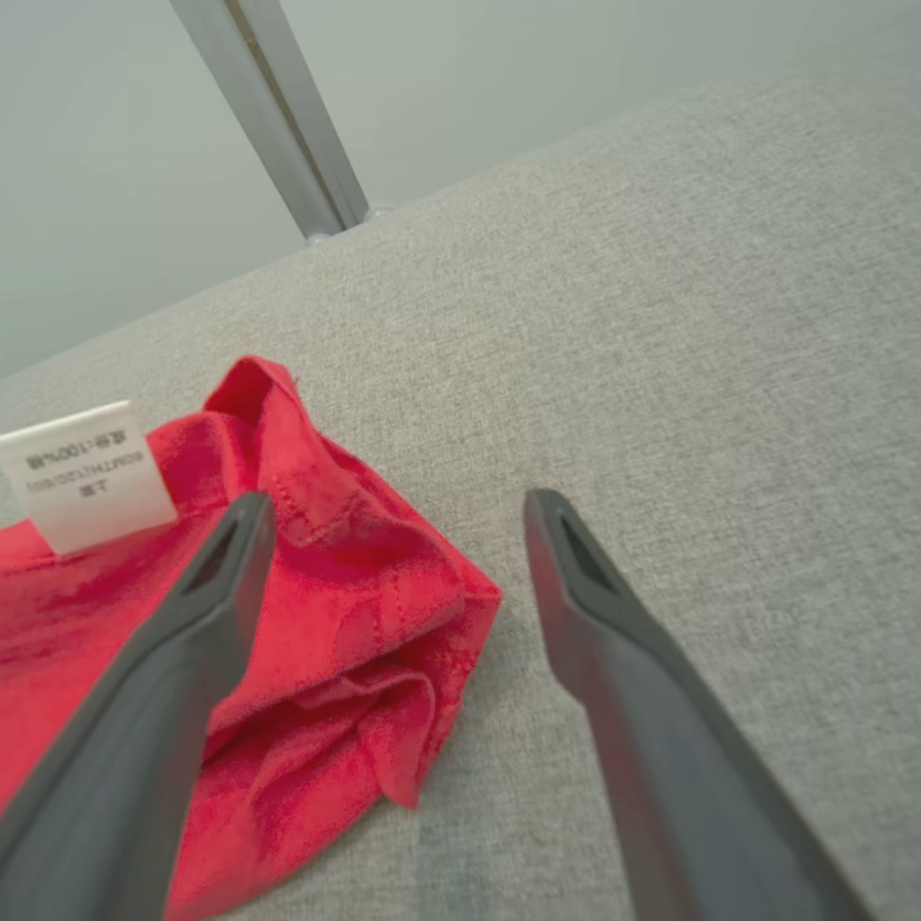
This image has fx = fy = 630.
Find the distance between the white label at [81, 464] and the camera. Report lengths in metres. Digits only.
0.123
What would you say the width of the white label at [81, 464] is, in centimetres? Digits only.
2.7
